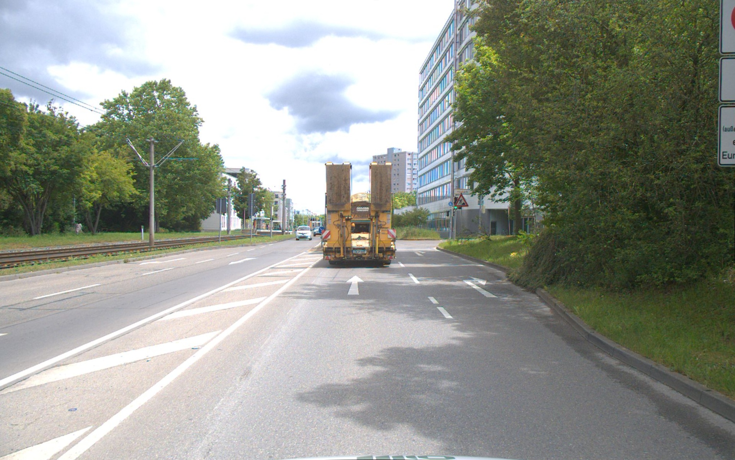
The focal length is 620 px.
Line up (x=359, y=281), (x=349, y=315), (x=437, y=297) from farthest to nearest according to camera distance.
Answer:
1. (x=359, y=281)
2. (x=437, y=297)
3. (x=349, y=315)

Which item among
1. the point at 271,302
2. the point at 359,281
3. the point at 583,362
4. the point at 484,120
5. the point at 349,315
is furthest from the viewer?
the point at 484,120

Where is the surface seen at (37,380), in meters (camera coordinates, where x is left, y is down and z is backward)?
(3.24, 1.42, -5.97)

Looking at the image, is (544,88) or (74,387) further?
(544,88)

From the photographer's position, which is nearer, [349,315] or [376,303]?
[349,315]

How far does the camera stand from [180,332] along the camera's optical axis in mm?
8548

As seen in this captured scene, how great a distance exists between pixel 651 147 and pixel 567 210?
199 cm

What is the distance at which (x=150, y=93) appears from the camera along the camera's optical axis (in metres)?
73.1

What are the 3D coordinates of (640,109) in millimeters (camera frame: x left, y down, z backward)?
(-4683, -1941, -10832)

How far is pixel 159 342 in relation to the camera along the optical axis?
779 centimetres

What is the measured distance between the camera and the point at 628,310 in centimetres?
988

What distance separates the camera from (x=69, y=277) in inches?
664

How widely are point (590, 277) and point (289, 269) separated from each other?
31.9 ft

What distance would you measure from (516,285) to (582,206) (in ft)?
10.5

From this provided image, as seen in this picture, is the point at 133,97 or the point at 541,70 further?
the point at 133,97

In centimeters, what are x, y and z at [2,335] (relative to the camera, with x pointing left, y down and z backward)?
(496, 138, -825)

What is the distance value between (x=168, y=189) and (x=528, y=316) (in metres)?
75.6

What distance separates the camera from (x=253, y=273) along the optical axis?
1802cm

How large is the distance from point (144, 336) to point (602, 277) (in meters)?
8.48

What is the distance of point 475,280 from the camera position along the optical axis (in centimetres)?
1637

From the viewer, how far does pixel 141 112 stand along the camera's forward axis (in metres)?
76.1

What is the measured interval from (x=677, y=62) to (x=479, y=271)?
1024 cm

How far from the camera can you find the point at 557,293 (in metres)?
12.2
